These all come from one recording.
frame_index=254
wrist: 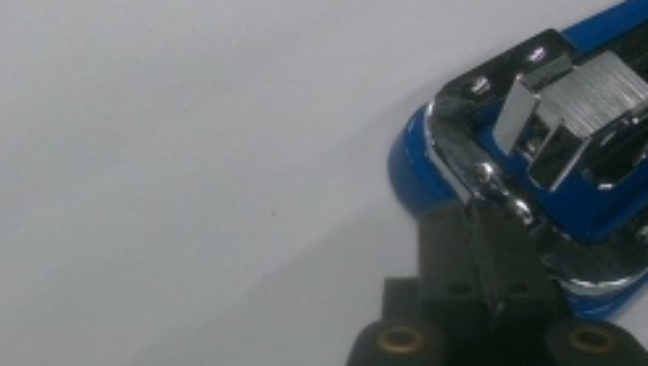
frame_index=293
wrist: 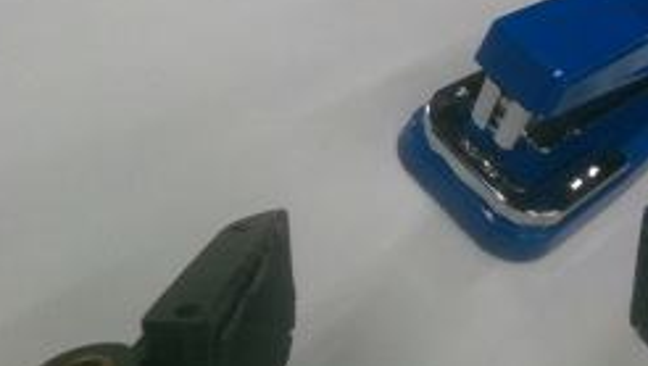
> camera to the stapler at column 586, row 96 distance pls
About 0.137m
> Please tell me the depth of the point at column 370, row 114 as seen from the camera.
About 0.185m
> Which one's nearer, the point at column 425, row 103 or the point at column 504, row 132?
The point at column 504, row 132
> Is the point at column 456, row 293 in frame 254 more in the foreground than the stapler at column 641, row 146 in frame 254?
Yes
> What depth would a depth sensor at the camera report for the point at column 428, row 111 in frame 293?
About 0.166m
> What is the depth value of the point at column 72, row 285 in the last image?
About 0.143m
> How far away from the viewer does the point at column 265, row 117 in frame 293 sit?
About 0.180m
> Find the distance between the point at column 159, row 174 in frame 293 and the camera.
About 0.164m
